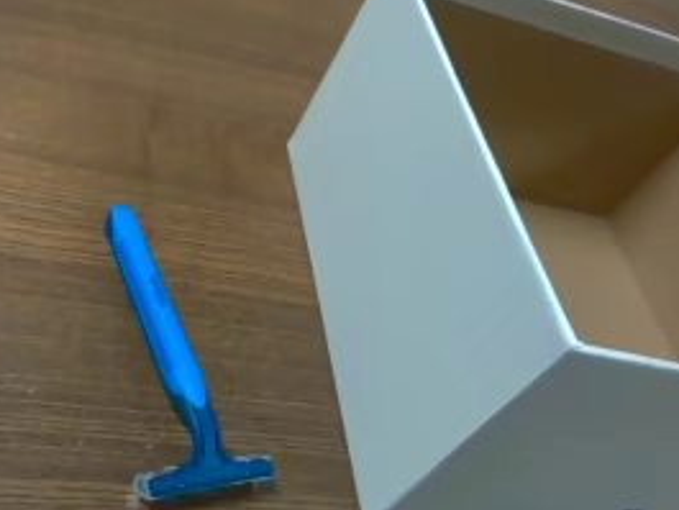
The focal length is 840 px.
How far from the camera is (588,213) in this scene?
45.6cm

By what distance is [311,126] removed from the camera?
1.193 feet

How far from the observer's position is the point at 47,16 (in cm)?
37.2

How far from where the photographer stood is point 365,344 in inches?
11.35

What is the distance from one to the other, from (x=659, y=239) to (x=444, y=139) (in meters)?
0.21

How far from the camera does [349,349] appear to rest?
29.7 centimetres

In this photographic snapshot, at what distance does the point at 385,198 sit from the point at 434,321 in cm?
5.6

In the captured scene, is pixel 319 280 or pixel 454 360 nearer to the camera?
pixel 454 360

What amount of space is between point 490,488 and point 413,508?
2.4cm

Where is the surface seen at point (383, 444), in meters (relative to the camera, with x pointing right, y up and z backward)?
(0.013, -0.060, -0.268)

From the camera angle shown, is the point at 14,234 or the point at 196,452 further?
the point at 14,234

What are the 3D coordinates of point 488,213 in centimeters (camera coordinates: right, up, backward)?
(3.9, 1.1, -23.8)

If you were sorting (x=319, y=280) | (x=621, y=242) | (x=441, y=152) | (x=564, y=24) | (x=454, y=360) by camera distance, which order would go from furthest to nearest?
(x=621, y=242) > (x=564, y=24) > (x=319, y=280) > (x=441, y=152) > (x=454, y=360)

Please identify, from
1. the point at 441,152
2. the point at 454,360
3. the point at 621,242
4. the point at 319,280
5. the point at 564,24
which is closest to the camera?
the point at 454,360

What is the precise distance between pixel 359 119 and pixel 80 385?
0.14 meters

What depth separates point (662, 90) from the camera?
1.295 ft

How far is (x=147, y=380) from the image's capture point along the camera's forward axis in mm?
268

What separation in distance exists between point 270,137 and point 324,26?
0.12m

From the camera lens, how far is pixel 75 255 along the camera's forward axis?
288mm

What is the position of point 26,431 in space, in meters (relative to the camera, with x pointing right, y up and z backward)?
(-0.093, -0.053, -0.236)

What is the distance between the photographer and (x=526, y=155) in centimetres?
41.4

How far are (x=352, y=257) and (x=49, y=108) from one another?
140mm

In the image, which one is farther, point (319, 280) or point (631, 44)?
point (631, 44)
